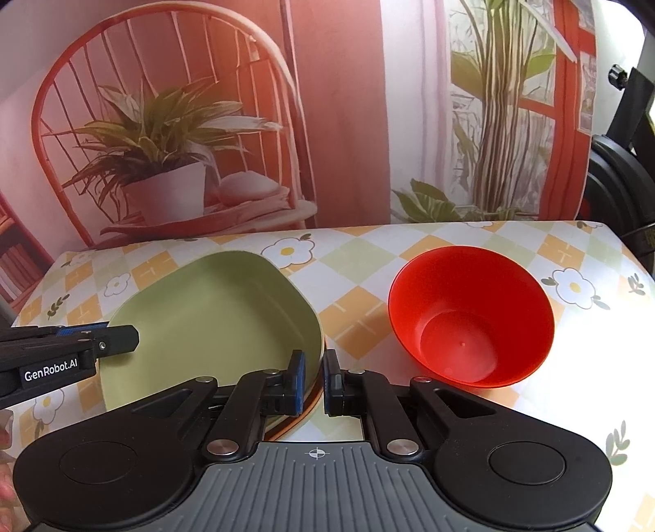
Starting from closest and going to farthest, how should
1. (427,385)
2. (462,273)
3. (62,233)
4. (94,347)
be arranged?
(427,385)
(94,347)
(462,273)
(62,233)

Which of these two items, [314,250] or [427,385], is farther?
[314,250]

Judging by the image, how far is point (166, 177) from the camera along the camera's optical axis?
39.3 cm

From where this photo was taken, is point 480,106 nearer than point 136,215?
Yes

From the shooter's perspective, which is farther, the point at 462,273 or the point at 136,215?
the point at 136,215

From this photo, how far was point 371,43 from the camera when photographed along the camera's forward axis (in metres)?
0.276

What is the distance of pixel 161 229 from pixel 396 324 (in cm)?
41.5

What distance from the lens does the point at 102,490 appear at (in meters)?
0.036

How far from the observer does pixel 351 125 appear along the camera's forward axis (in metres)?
0.363

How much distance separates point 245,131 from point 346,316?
10.84 inches

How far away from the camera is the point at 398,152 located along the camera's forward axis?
0.390 meters

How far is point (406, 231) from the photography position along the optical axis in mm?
327

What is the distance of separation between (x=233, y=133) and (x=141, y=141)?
135 millimetres

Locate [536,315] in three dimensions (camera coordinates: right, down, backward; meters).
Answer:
(0.155, 0.021, -0.171)

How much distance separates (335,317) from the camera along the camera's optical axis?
25.3cm

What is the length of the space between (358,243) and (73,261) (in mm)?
465

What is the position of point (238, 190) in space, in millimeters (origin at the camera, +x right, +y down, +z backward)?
(-110, -140, -428)

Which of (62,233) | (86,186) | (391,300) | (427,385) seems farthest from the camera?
(62,233)

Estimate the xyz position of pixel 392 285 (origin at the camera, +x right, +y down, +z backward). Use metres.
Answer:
(0.053, 0.000, -0.199)

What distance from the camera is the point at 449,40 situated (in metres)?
0.266

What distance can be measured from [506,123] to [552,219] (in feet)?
0.698

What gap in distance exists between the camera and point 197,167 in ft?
1.291

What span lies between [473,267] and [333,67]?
28.2 cm
